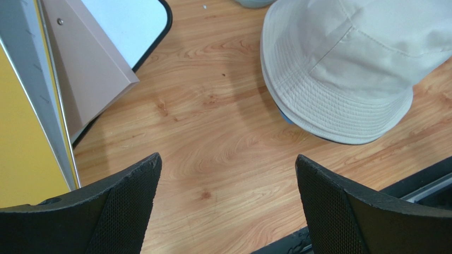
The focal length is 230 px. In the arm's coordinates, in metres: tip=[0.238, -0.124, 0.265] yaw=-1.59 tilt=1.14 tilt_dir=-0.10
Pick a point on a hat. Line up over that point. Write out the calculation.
Hat: pixel (350, 50)
Going straight down, the gripper lands at: (204, 177)
Gap right in the image ≈ 0.141 m
Gap up in the image ≈ 0.126 m
Image right, in the arm's axes = (cos(yaw), sin(yaw)) = (cos(-1.59), sin(-1.59)) = (-0.019, -1.000)
Image up, in the arm's axes = (-sin(yaw), cos(yaw)) = (1.000, -0.019)
Move = gap right · image right + gap up · image up = 0.141 · (-0.019, -1.000) + 0.126 · (1.000, -0.019) = (0.123, -0.143) m
New position = tip + move = (0.238, -0.124) + (0.123, -0.143) = (0.361, -0.267) m
Distance to move = √(0.123² + (-0.143)²) = 0.189 m
Lined up before the move (within 0.02 m)? 0.189 ≥ 0.02, so no
